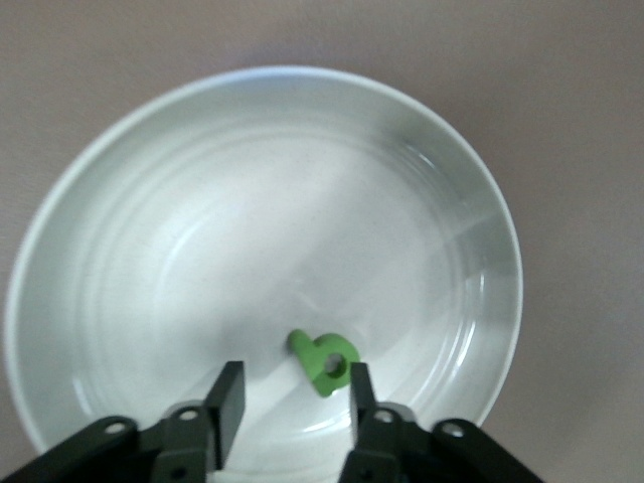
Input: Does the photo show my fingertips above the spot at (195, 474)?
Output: Yes.
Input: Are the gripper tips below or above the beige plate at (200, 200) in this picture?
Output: Below.
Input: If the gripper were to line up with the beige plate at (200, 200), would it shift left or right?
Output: Left.
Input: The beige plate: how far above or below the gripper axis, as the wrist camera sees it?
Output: Up 3.0 in.
